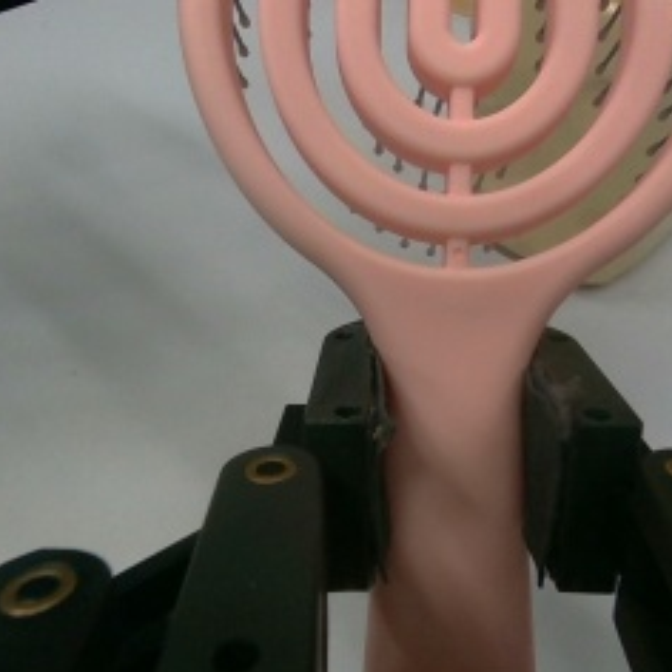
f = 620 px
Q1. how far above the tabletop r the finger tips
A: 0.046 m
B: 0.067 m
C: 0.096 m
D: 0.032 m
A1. C

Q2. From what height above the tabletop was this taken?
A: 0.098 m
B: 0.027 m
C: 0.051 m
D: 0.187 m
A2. D

